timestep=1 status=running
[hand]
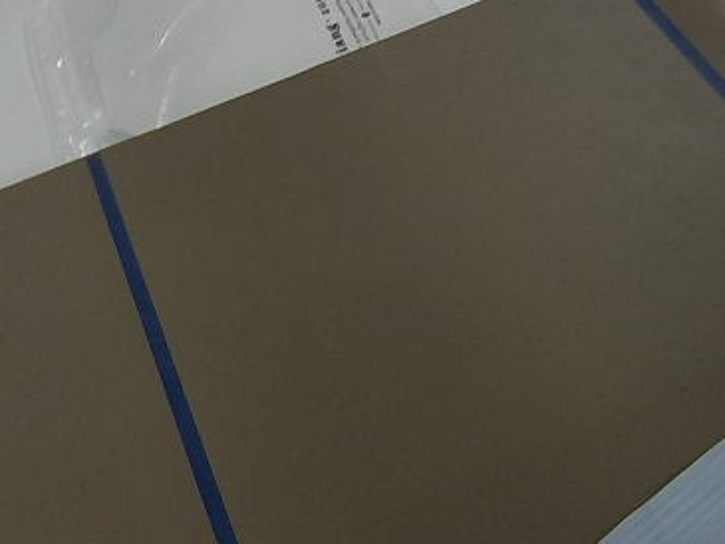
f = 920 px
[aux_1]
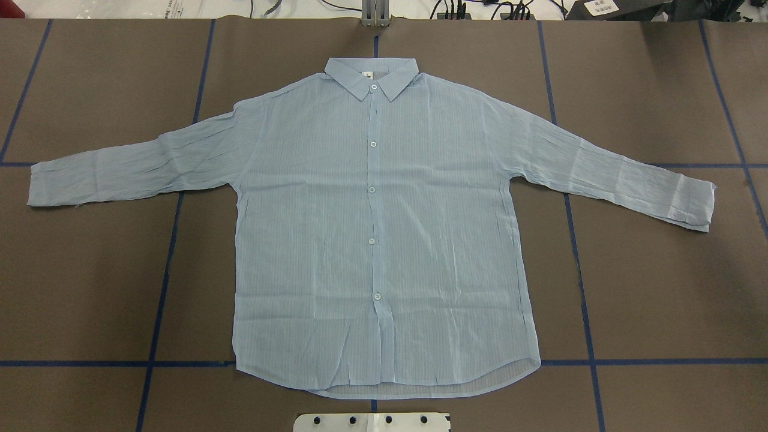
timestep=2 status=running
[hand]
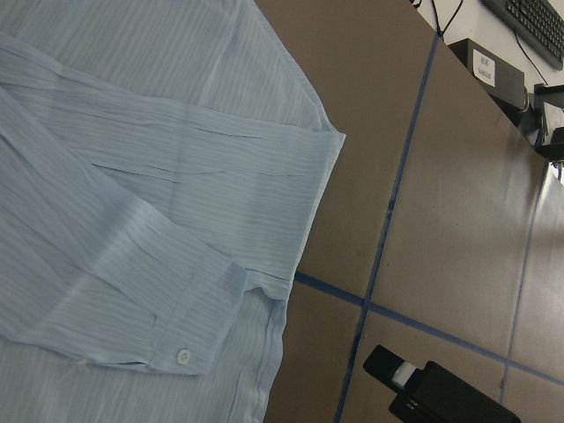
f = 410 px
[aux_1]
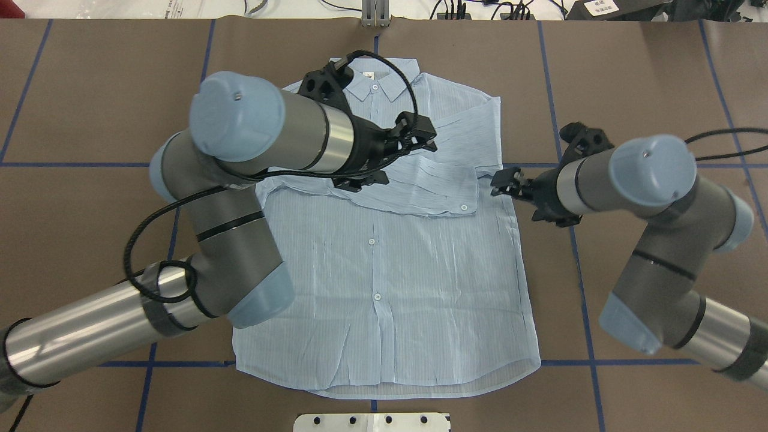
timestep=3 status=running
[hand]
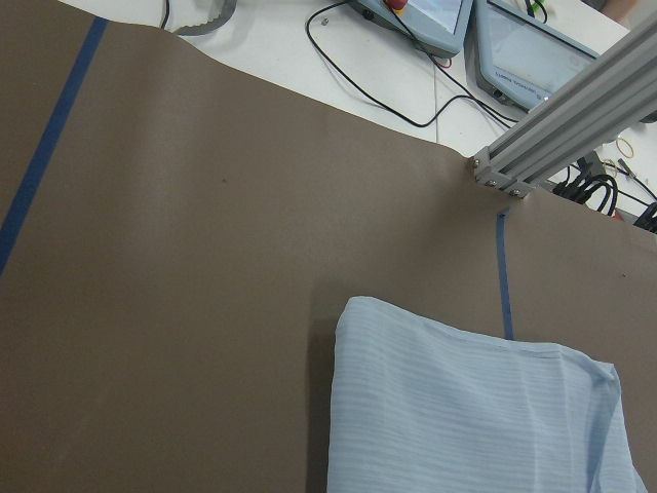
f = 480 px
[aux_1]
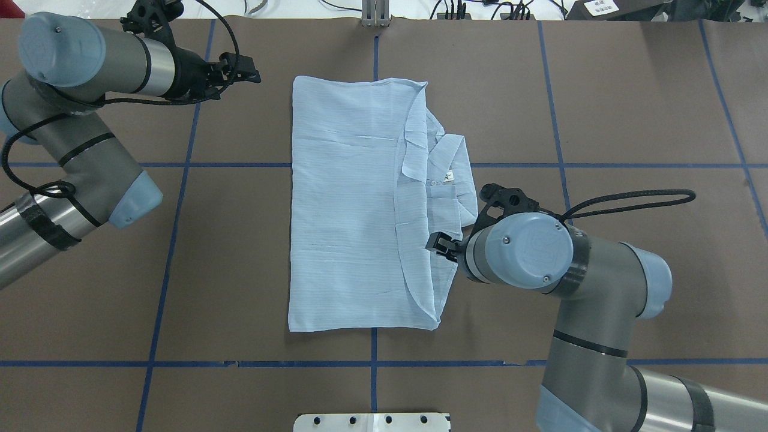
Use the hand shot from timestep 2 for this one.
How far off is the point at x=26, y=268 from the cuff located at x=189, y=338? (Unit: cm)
13.7 centimeters
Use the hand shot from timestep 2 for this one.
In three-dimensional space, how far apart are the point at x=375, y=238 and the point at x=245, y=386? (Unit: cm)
23.3 centimeters
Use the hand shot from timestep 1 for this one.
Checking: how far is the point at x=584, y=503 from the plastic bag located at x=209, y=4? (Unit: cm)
53.8 centimeters
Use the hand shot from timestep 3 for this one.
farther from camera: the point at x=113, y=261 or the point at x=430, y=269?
The point at x=430, y=269
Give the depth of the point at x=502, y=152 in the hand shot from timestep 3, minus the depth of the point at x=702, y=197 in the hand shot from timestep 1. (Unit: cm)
-9.3 centimeters
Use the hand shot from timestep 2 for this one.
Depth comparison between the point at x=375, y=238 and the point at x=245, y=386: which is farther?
The point at x=375, y=238
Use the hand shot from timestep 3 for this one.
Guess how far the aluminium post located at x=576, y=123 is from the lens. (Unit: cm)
40.9 centimeters
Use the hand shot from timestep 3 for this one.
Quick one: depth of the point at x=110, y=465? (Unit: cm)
26.7 centimeters
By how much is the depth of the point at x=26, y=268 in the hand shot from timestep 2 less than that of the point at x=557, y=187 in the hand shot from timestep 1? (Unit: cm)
29.0 centimeters
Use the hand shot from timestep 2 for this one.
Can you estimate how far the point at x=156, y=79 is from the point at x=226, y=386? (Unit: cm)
27.5 centimeters
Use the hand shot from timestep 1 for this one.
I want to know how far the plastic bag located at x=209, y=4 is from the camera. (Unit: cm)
80.2 centimeters
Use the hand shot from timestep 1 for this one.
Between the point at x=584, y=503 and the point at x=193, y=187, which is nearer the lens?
The point at x=584, y=503
